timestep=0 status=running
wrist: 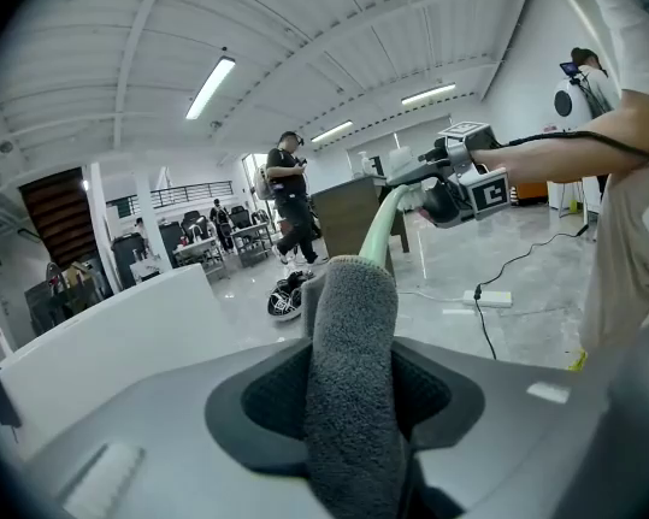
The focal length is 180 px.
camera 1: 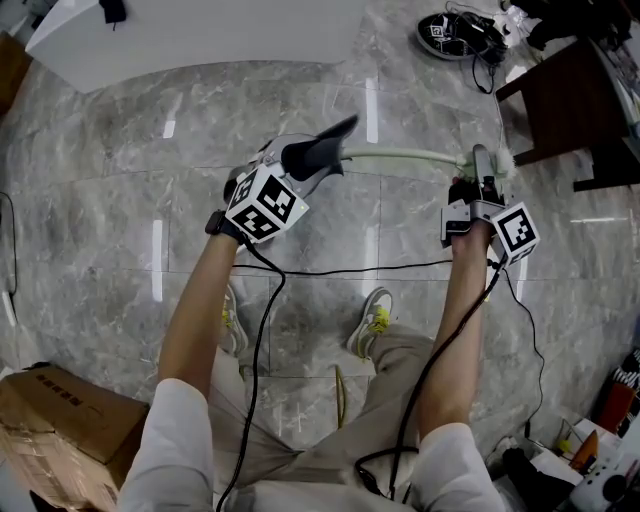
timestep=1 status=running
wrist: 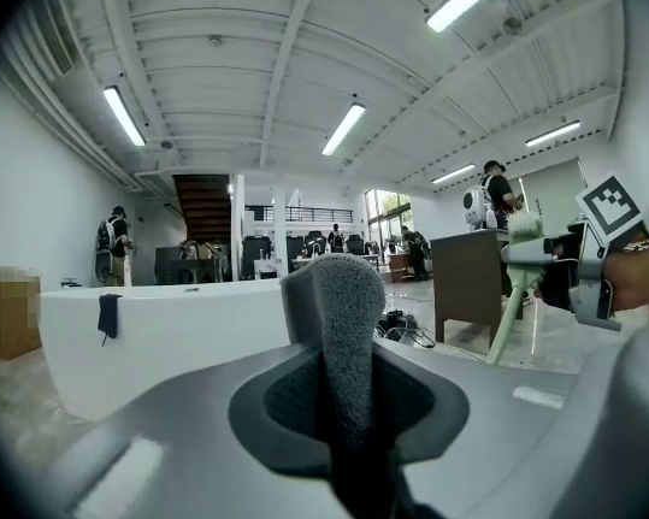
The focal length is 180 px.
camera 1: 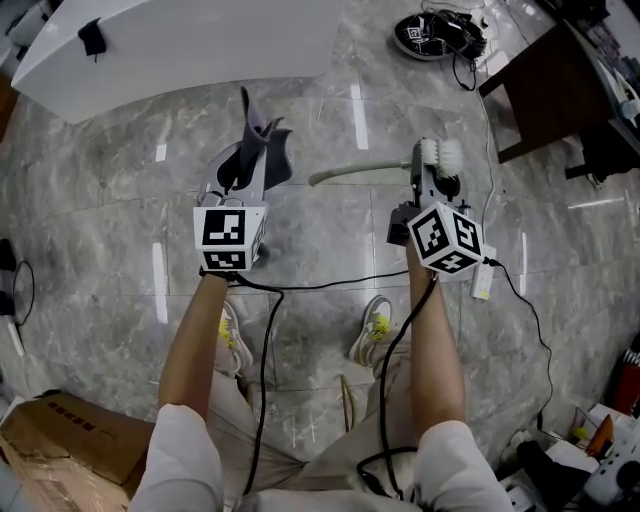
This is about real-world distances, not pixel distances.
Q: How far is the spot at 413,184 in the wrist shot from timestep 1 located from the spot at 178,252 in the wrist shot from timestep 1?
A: 5.66 m.
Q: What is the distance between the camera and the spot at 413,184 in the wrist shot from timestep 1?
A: 4.57 m.
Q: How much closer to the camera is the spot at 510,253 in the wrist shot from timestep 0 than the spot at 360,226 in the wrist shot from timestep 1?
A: 4.55 m.
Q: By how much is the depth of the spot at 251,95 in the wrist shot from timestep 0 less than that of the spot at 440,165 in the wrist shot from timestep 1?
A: 1.39 m.
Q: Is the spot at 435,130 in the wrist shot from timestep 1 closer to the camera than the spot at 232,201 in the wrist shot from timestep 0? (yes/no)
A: Yes.
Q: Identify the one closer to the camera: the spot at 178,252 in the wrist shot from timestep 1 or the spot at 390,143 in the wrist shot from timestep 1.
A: The spot at 178,252 in the wrist shot from timestep 1.
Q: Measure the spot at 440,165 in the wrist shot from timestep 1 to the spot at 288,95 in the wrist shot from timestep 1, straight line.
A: 3.74 m.
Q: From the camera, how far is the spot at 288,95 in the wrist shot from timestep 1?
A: 1.86 m.
